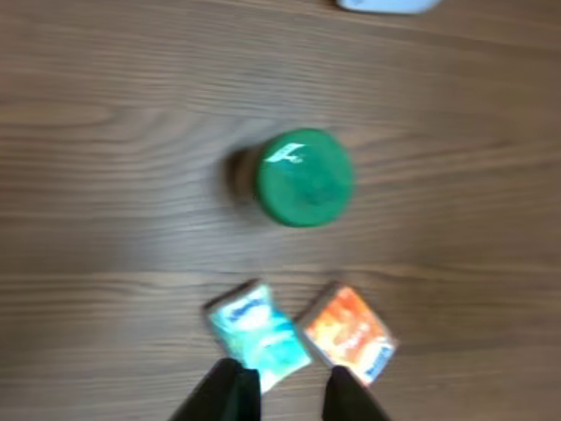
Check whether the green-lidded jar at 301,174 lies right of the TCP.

yes

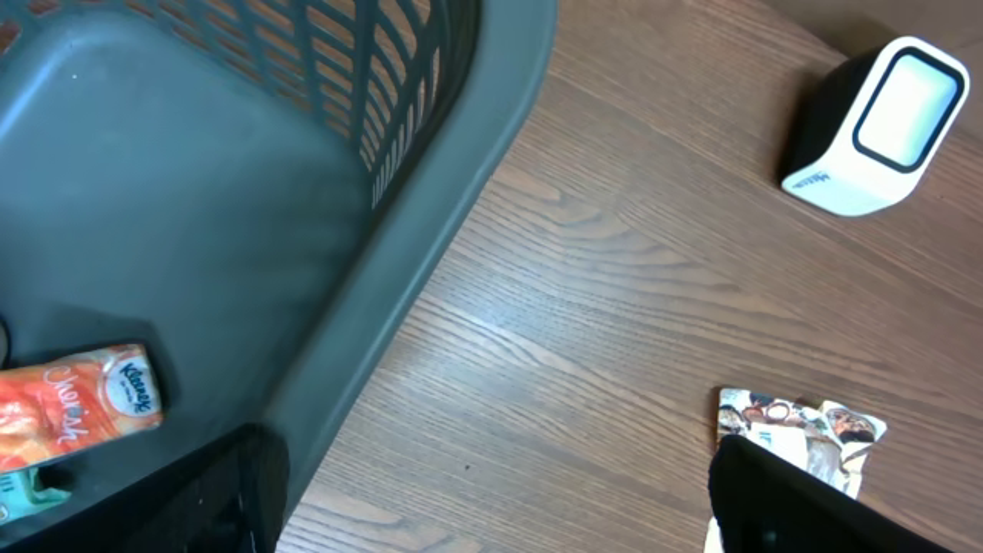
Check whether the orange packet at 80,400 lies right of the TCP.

no

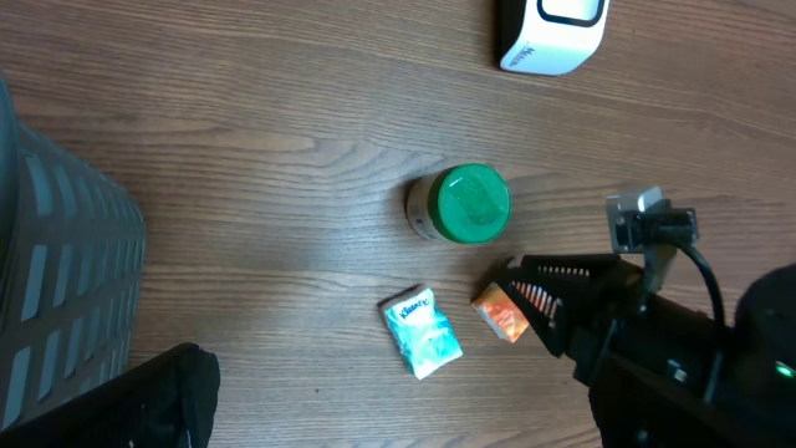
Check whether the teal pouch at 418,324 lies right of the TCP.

yes

